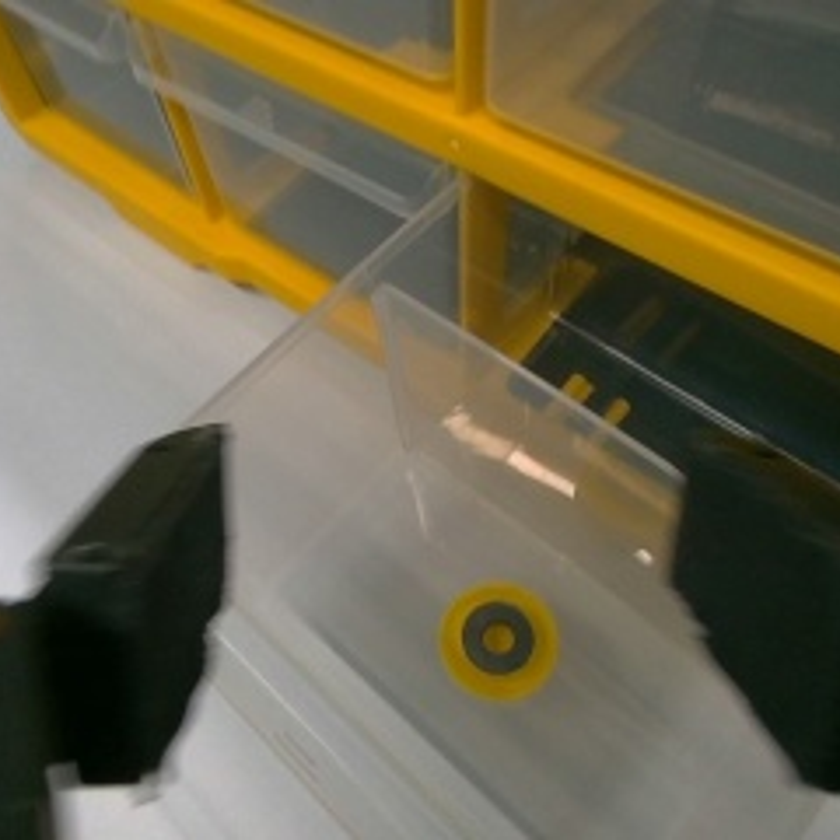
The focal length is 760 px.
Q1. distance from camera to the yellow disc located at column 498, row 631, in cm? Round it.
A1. 19 centimetres

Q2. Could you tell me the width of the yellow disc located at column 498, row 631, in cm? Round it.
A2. 3 centimetres

